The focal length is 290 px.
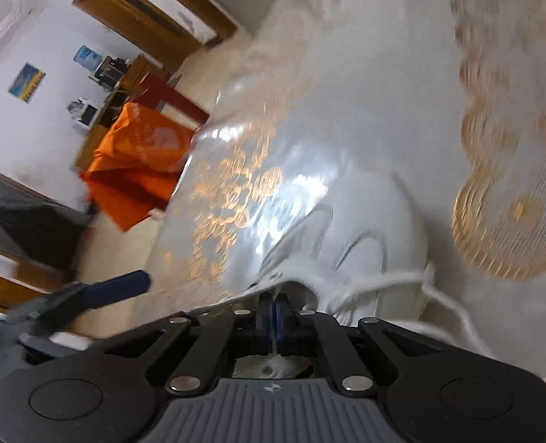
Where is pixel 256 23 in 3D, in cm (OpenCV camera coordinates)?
(-12.5, -148.6, 183.5)

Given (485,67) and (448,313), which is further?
(485,67)

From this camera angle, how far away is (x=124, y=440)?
35 millimetres

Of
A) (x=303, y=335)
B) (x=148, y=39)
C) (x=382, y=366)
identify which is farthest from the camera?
(x=148, y=39)

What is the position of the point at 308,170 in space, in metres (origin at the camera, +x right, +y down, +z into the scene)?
(0.031, -0.044, 0.246)

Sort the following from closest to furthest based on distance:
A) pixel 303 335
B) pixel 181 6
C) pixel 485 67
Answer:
1. pixel 303 335
2. pixel 485 67
3. pixel 181 6

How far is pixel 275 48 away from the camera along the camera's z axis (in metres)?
0.383

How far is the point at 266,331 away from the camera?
0.093m

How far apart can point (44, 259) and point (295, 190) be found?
3.948 m

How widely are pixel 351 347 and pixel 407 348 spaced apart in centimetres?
1.8

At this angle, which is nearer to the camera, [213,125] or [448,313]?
[448,313]

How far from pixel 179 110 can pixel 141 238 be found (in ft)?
5.076

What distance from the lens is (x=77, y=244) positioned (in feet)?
10.468

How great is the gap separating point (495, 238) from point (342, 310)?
0.336 feet

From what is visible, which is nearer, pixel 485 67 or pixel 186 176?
pixel 485 67

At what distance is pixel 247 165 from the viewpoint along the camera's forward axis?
303mm

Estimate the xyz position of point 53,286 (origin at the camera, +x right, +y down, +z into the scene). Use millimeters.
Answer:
(-2676, 779, 2777)

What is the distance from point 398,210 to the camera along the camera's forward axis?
0.433 ft

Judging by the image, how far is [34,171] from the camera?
271.4cm

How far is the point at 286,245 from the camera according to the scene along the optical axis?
150 millimetres

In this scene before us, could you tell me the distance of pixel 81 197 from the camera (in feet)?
10.560

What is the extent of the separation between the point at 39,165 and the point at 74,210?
77.5 cm

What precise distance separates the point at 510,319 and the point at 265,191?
22.2 centimetres
